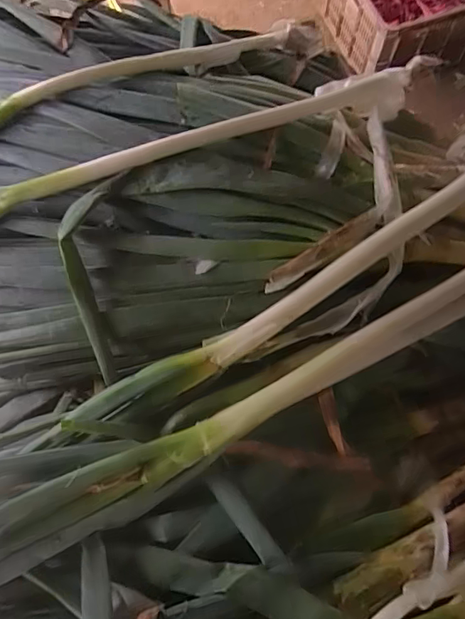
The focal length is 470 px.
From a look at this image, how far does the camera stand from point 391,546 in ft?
1.492

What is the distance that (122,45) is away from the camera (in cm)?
58.3

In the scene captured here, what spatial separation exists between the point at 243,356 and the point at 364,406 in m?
0.142

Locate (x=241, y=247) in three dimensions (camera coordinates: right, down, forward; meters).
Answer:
(0.010, -0.062, 0.475)

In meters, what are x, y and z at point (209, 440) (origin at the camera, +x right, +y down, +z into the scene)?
(-0.022, 0.126, 0.448)

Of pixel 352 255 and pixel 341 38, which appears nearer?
pixel 352 255

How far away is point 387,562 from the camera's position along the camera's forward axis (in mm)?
441

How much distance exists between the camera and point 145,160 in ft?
1.558

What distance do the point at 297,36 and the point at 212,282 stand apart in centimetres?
36.4

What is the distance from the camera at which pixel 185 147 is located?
0.479 metres

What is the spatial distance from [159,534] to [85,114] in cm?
43.7

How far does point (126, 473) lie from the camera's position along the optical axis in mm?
444

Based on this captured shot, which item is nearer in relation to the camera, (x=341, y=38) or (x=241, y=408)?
(x=241, y=408)

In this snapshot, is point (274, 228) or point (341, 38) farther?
point (341, 38)

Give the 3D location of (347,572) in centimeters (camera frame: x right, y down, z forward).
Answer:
(11.0, 25.2, 44.4)

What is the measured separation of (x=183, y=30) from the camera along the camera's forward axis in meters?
0.583

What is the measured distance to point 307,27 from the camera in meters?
0.615

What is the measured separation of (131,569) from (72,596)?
6.6 centimetres

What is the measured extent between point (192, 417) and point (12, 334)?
0.679 ft

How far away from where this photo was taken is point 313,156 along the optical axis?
0.496 metres

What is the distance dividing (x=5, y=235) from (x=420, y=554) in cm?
52.9
